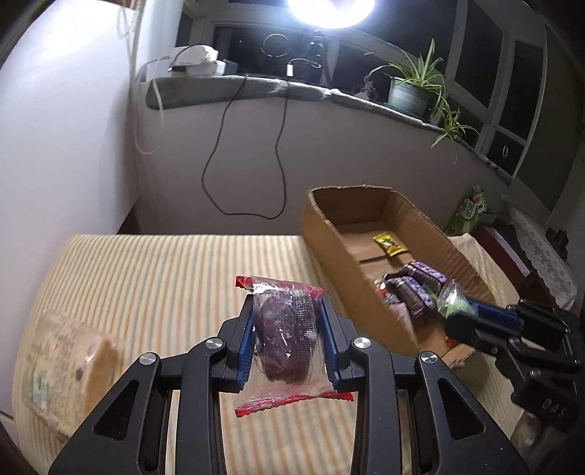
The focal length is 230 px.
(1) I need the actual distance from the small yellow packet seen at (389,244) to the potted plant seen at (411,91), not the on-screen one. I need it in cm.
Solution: That's roughly 54 cm.
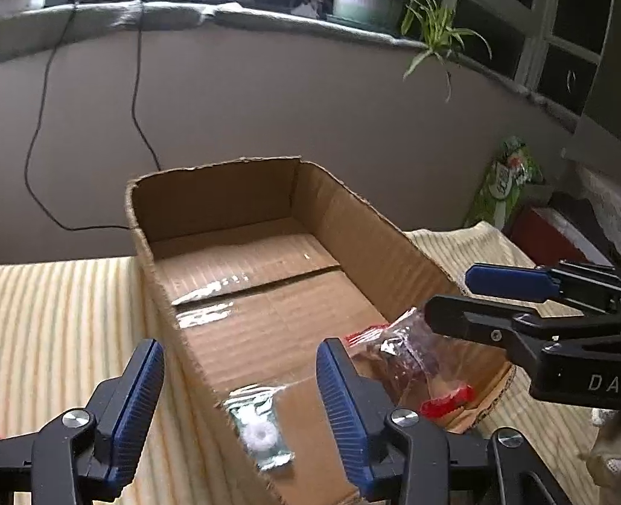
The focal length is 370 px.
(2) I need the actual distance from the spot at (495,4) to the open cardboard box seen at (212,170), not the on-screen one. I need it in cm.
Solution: That's roughly 180 cm.
